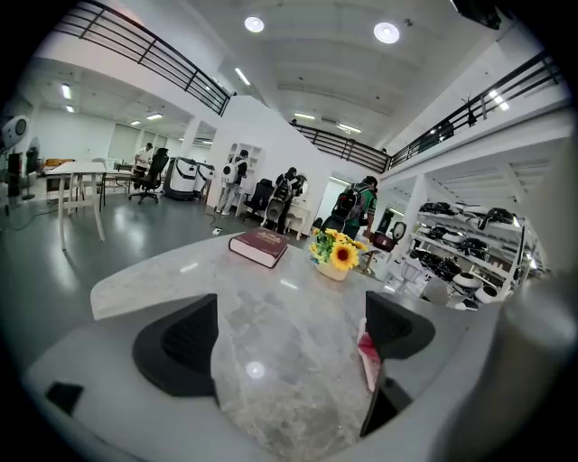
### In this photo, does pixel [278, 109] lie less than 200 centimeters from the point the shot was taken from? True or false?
false

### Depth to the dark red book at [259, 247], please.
41 centimeters

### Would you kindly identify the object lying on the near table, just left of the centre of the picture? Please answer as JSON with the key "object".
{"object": "book"}

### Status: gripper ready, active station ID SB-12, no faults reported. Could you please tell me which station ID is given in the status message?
SB-12

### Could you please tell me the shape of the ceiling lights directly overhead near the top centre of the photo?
The ceiling lights near the top centre are round.

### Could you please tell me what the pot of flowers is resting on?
The marble-patterned tabletop

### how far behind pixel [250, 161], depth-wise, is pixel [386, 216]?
198 centimeters

